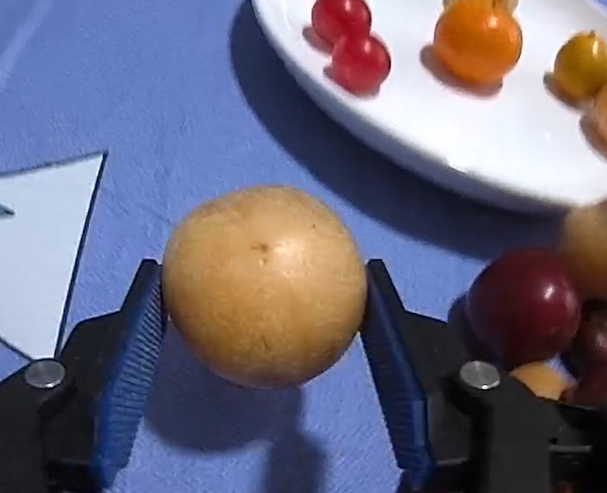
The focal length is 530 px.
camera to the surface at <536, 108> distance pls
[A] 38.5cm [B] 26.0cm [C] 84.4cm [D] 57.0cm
B

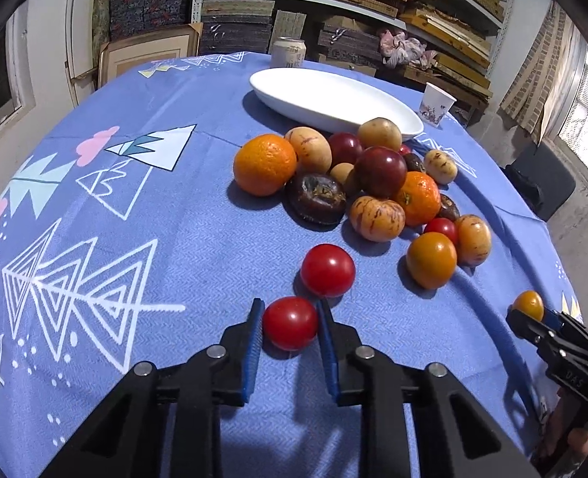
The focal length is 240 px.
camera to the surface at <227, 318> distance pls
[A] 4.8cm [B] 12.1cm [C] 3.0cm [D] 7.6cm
B

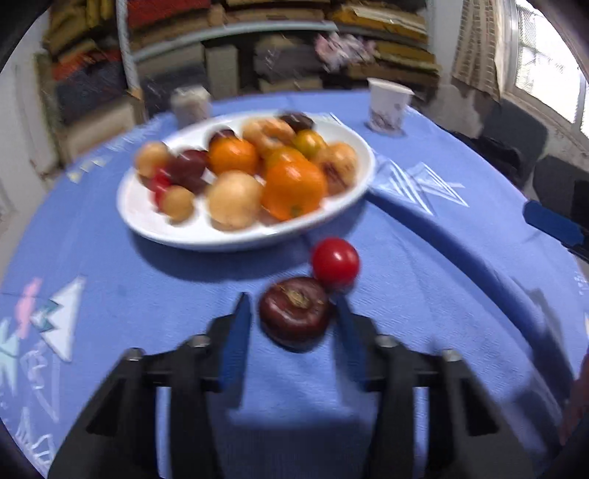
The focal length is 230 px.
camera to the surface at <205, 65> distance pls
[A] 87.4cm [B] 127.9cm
A

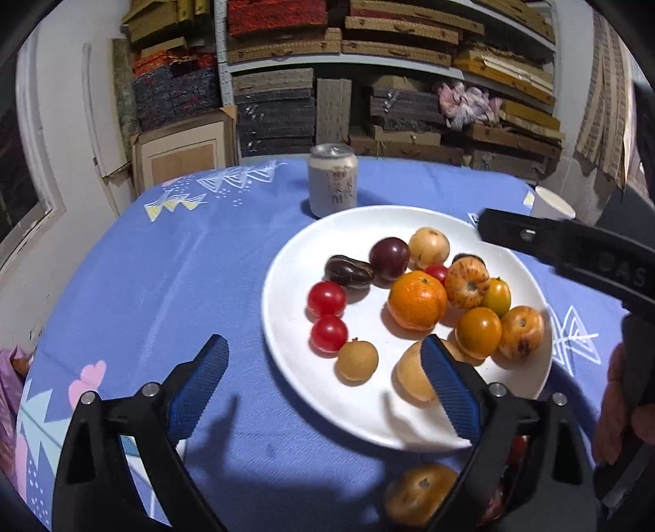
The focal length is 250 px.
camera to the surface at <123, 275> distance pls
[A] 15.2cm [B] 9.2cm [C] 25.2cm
C

